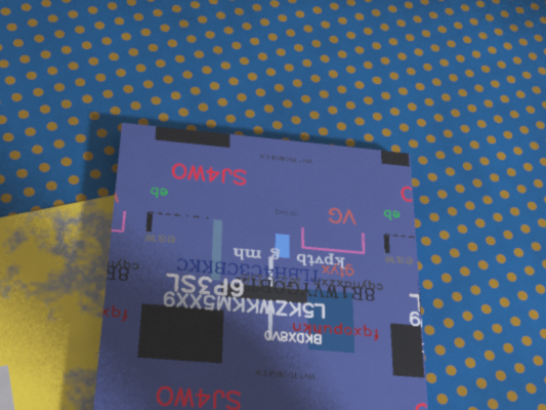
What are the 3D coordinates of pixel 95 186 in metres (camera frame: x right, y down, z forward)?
(-0.095, -0.010, 0.558)

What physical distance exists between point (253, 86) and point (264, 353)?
0.174m

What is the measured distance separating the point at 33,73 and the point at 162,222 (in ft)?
0.409

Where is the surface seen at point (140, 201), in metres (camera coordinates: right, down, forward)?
(-0.069, -0.002, 0.544)

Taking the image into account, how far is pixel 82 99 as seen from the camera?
0.585 meters

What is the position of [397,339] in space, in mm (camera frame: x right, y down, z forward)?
(64, 69, 528)

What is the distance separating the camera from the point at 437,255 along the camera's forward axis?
22.53 inches

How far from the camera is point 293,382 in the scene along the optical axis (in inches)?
19.93

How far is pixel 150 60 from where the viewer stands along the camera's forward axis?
608 millimetres

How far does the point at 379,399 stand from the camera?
1.672 ft

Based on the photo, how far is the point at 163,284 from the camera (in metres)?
0.522

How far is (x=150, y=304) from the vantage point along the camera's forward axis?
0.515 meters

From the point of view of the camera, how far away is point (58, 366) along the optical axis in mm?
502

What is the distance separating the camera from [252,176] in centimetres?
56.4
